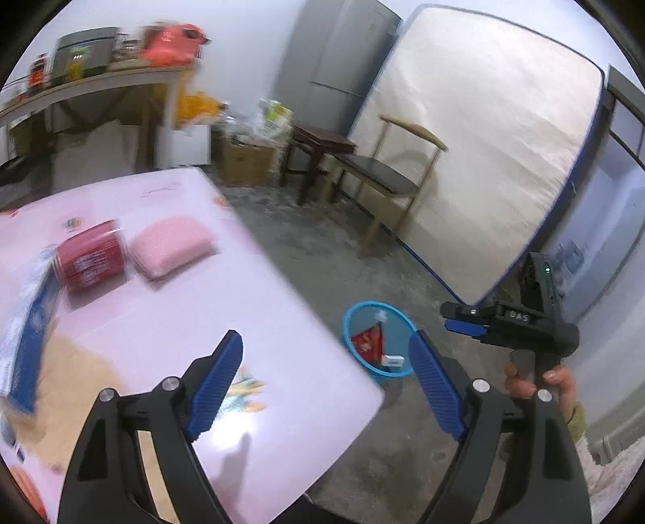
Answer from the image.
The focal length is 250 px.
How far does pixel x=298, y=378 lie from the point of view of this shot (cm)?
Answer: ~23.7 centimeters
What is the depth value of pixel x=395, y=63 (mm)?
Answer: ~1271 millimeters
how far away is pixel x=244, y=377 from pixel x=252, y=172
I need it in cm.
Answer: ~148.3 centimeters
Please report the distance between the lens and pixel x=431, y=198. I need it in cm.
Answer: ~133.9 centimeters
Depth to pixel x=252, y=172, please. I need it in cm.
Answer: ~145.5 centimeters
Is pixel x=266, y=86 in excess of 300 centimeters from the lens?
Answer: no
